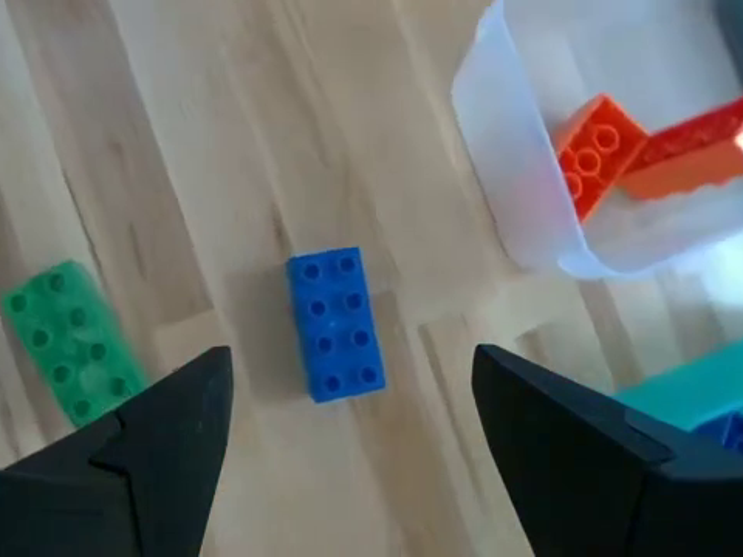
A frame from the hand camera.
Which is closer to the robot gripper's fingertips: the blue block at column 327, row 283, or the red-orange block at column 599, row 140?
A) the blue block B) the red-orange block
A

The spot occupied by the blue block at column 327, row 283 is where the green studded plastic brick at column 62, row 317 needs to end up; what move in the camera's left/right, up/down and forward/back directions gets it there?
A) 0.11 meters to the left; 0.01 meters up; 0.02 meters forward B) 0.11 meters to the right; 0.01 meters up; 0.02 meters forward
B

